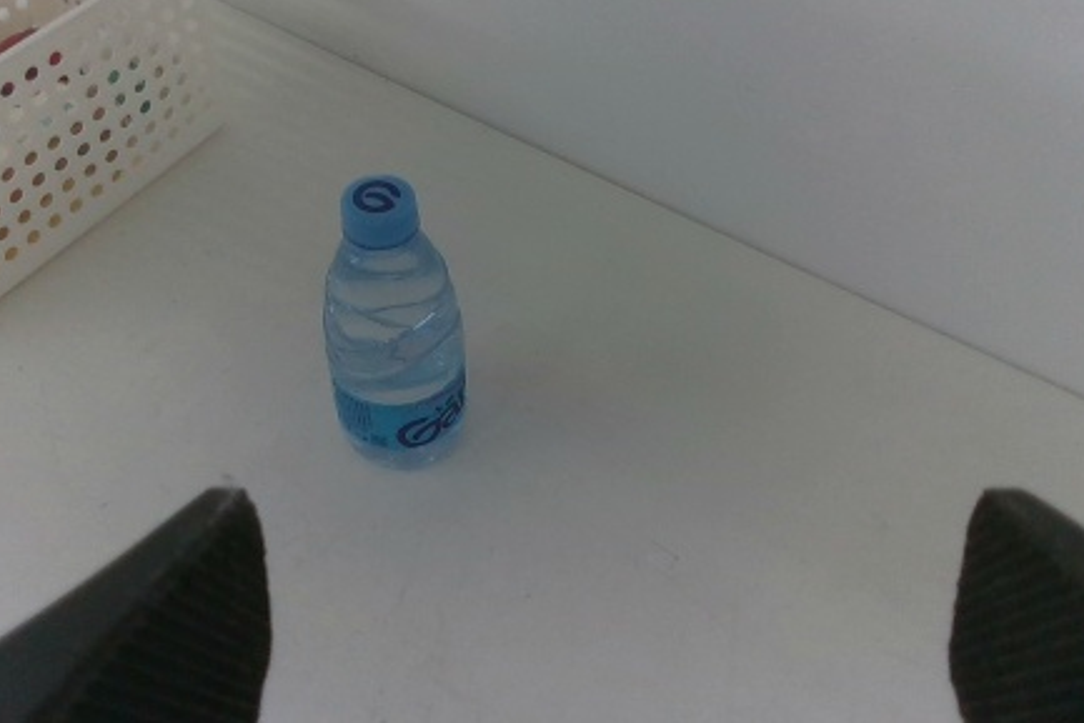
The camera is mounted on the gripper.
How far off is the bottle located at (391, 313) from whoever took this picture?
19.2 in.
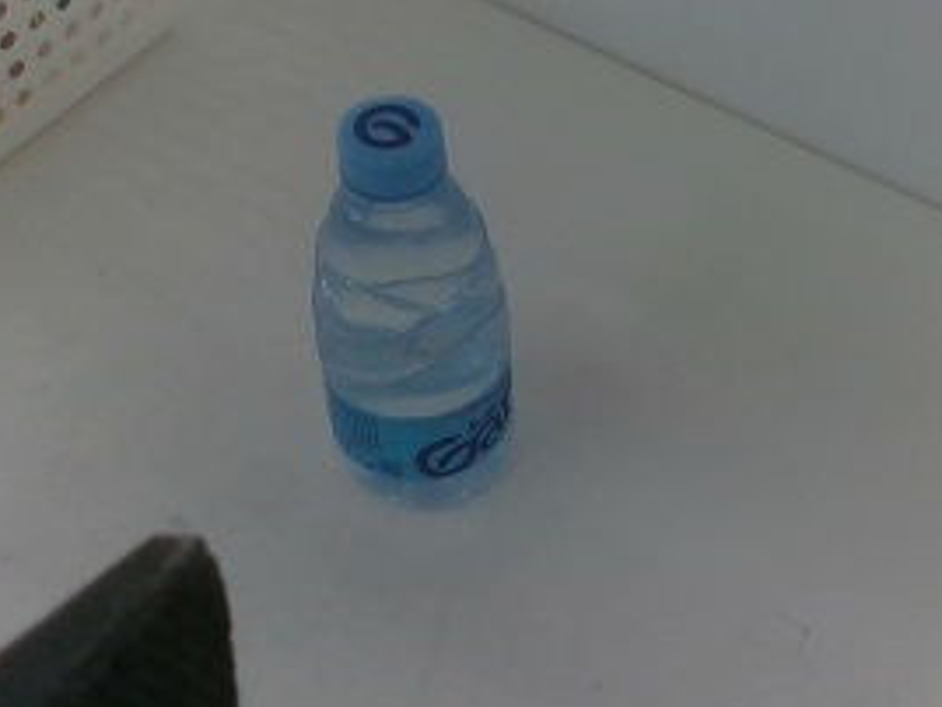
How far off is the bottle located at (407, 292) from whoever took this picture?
19.2 in.
